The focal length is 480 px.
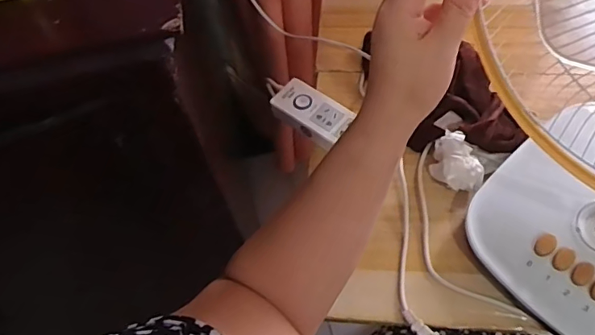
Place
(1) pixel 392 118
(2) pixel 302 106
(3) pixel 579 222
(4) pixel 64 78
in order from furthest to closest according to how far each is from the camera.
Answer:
(2) pixel 302 106 > (3) pixel 579 222 > (4) pixel 64 78 > (1) pixel 392 118

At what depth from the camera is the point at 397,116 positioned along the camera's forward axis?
12.81 inches

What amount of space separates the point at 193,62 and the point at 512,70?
1.957 feet

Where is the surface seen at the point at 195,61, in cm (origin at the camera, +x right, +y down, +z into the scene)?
(-19.8, -20.7, 95.0)

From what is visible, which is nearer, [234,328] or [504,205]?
[234,328]

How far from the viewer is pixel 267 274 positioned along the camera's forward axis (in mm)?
379

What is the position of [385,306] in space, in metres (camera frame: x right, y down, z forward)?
(0.097, 0.152, 0.528)

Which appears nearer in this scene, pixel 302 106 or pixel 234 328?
pixel 234 328

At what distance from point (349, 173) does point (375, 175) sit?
0.063 ft

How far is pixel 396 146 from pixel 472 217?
234 millimetres

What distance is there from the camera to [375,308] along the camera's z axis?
20.73 inches

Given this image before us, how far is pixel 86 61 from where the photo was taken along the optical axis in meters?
0.354

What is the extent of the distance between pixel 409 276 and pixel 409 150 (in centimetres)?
16.3

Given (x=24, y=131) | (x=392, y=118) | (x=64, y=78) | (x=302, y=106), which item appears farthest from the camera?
(x=302, y=106)

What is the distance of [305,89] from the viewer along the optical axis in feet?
2.120

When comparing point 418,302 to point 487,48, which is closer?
point 487,48

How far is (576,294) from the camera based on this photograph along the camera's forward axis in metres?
0.466

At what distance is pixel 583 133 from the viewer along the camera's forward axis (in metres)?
0.620

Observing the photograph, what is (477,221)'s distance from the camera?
20.50 inches

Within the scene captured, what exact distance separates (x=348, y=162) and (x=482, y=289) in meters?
0.281

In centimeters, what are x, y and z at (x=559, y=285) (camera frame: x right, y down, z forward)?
(26.1, 11.7, 47.3)

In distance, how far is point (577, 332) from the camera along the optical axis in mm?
462

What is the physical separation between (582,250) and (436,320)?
0.163 metres
